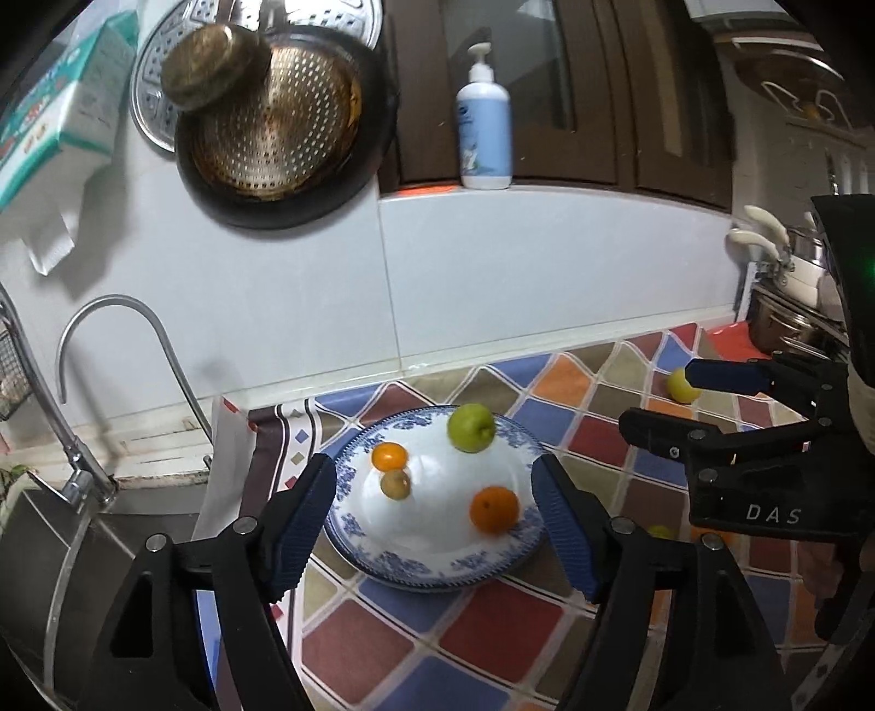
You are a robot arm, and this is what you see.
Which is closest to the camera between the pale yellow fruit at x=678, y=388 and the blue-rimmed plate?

The blue-rimmed plate

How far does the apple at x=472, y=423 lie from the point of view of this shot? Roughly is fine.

32 centimetres

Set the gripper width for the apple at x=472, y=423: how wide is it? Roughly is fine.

5 centimetres

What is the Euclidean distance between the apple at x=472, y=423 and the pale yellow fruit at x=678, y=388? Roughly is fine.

29 centimetres

